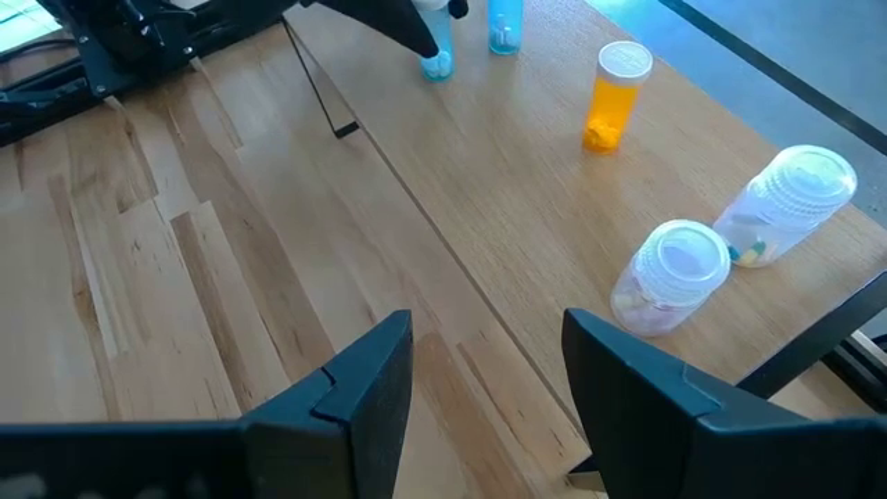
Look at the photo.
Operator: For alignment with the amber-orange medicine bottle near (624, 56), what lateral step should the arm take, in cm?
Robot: Right by 7.4 cm
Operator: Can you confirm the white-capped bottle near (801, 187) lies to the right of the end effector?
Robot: Yes
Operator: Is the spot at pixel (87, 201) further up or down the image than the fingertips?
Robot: Up
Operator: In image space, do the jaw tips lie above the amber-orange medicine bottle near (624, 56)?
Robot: No
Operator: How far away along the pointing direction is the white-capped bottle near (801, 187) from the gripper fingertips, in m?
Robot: 0.093 m
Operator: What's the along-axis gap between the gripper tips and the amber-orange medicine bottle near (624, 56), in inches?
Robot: 5.8 in
